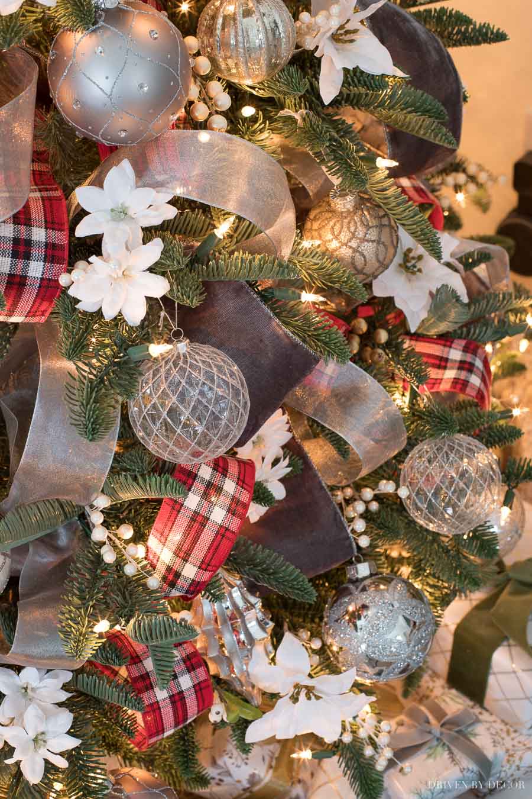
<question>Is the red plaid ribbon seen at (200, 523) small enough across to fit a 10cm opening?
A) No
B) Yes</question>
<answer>B</answer>
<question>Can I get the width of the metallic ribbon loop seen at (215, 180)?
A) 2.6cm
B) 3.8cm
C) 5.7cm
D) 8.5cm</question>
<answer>C</answer>
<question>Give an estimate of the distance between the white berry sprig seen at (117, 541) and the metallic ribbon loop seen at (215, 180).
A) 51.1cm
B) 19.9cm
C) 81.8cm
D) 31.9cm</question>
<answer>D</answer>
